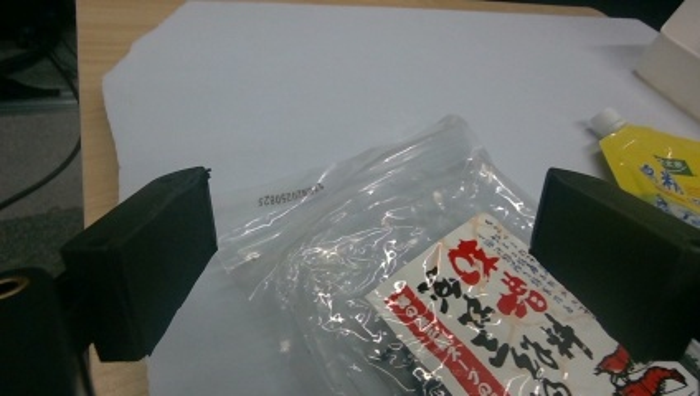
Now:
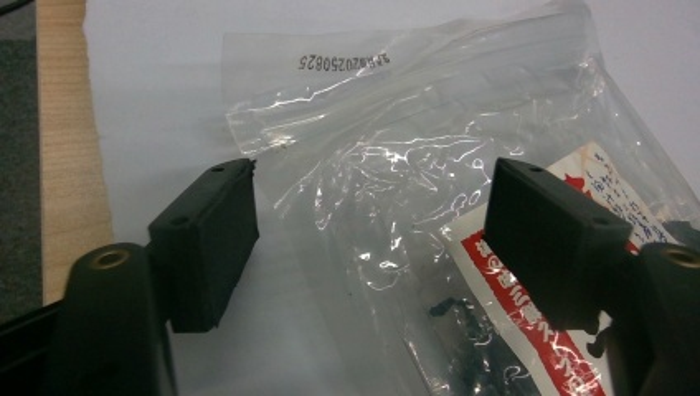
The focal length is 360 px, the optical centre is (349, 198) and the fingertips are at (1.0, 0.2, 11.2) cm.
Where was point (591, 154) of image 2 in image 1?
[482, 221]
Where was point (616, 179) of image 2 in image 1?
[505, 235]
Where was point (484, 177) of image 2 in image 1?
[396, 254]
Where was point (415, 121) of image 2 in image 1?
[341, 225]
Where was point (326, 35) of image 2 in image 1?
[274, 181]
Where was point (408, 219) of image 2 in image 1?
[343, 292]
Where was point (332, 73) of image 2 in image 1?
[283, 204]
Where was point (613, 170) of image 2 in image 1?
[502, 229]
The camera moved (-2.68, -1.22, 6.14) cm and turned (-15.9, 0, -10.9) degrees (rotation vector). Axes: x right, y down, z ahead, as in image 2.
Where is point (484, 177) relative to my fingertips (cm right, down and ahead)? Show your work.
Same point in image 1: (396, 254)
Lens distortion: small
Without the rotation = (396, 254) rotated by (15.9, 0, 10.9) degrees = (394, 162)
Disparity in x = 394 - 484 = -90 px
Pixels from centre = 394 - 349 = 45 px
Depth = (focal length · move right - pixels from centre · move ahead) / disparity = (360 · (-2.68) - 45 · 6.14) / (-90) = (-964.8 - 276.3) / (-90) = -1241.1 / (-90) = 13.8 cm
Right of the camera = (x - centre x) · depth / focal length = (484 - 349) · 13.8 / 360 = 5.2 cm
Down from the camera = (y - centre y) · depth / focal length = (177 - 198) · 13.8 / 360 = -0.8 cm
Offset = (right, down, depth) - fingertips = (5.2, -0.8, 13.8) - (1.0, 0.2, 11.2) = (4.2, -1.0, 2.6) cm
Between the fingers? no
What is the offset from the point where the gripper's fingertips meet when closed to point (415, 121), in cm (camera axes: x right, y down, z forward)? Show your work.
Same point in image 1: (341, 225)
Lens distortion: small
Without the rotation = (341, 225) rotated by (15.9, 0, 10.9) degrees = (345, 123)
Disparity in x = 345 - 415 = -70 px
Pixels from centre = 345 - 349 = -4 px
Depth = (focal length · move right - pixels from centre · move ahead) / disparity = (360 · (-2.68) - (-4) · 6.14) / (-70) = (-964.8 - (-24.56)) / (-70) = -940.24 / (-70) = 13.4 cm
Right of the camera = (x - centre x) · depth / focal length = (415 - 349) · 13.4 / 360 = 2.5 cm
Down from the camera = (y - centre y) · depth / focal length = (121 - 198) · 13.4 / 360 = -2.9 cm
Offset = (right, down, depth) - fingertips = (2.5, -2.9, 13.4) - (1.0, 0.2, 11.2) = (1.5, -3.1, 2.2) cm
Between the fingers? no
